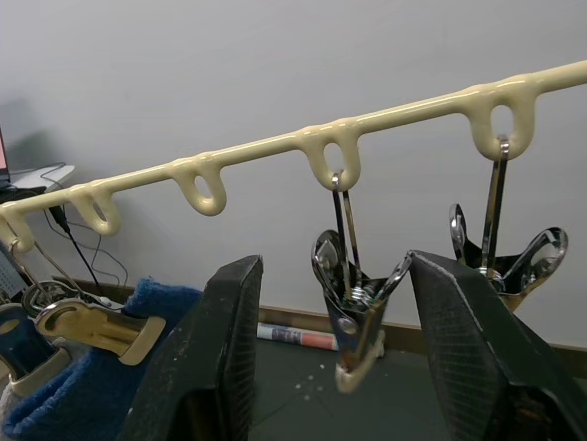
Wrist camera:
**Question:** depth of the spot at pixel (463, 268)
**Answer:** 0.085 m.

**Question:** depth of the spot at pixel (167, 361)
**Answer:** 0.066 m.

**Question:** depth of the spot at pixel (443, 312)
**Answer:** 0.082 m.

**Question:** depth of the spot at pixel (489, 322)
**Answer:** 0.067 m.

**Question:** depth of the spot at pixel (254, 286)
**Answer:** 0.094 m.

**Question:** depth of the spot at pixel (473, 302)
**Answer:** 0.071 m.

